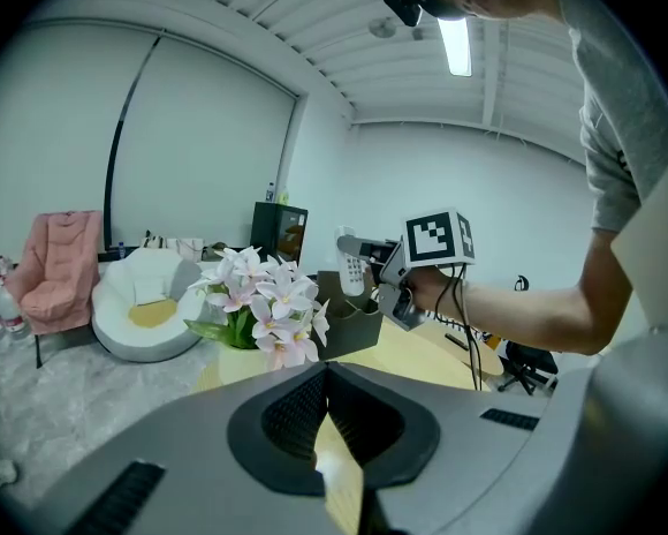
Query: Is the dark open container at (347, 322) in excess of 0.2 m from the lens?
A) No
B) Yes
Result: B
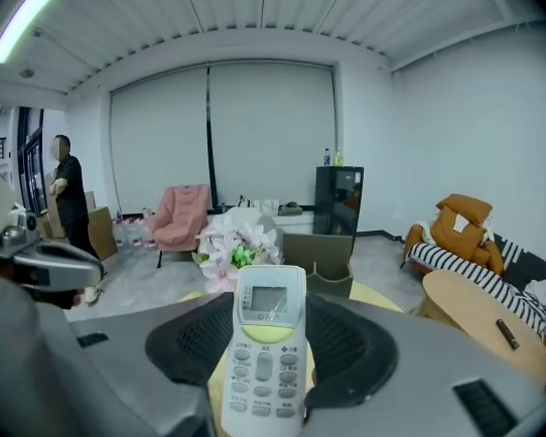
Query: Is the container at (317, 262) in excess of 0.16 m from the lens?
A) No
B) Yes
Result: B
